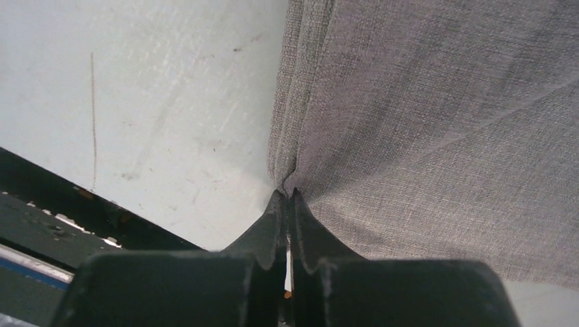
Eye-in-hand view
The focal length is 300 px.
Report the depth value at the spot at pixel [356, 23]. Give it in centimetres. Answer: 11.2
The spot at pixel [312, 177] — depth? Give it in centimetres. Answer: 14.7
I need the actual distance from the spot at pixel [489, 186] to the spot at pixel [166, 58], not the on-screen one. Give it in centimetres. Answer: 16.8
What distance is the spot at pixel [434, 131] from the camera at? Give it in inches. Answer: 5.2
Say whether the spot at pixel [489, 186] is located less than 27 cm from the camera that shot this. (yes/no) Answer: Yes.
